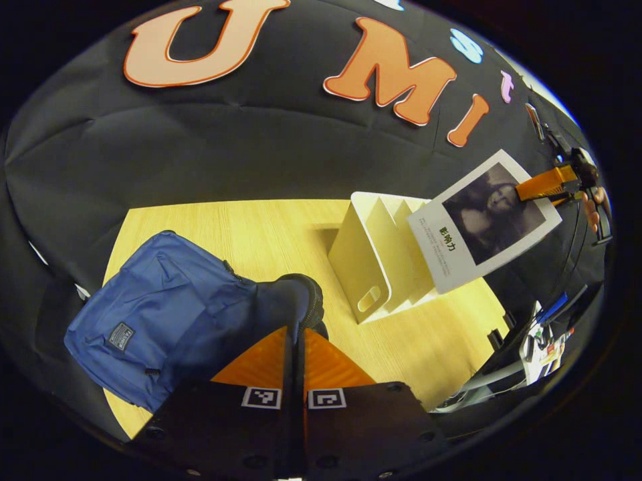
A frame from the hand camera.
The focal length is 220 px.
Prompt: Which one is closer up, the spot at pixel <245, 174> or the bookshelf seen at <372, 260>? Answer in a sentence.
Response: Pretty sure it's the bookshelf seen at <372, 260>.

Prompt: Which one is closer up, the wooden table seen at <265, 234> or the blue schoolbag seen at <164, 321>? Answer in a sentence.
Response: Pretty sure it's the blue schoolbag.

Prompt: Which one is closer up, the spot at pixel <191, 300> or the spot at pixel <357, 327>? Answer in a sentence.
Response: Pretty sure it's the spot at pixel <191, 300>.

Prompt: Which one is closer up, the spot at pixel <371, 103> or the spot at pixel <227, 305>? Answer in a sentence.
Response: Pretty sure it's the spot at pixel <227, 305>.

